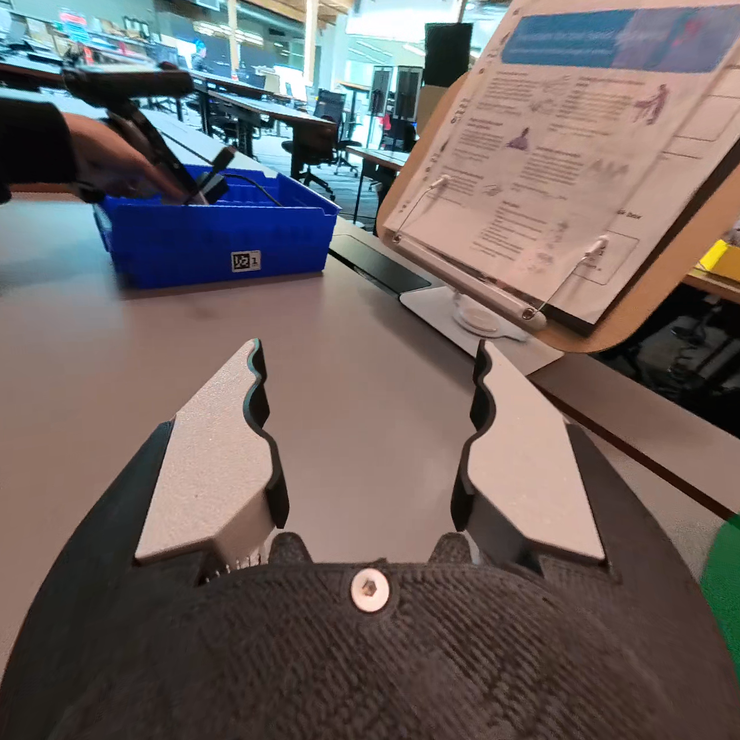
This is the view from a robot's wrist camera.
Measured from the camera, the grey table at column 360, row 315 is 46 centimeters away.
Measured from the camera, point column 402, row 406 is 33 centimeters away.
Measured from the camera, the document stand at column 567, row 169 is 32 centimeters away.
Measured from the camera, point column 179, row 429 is 8 centimeters away.
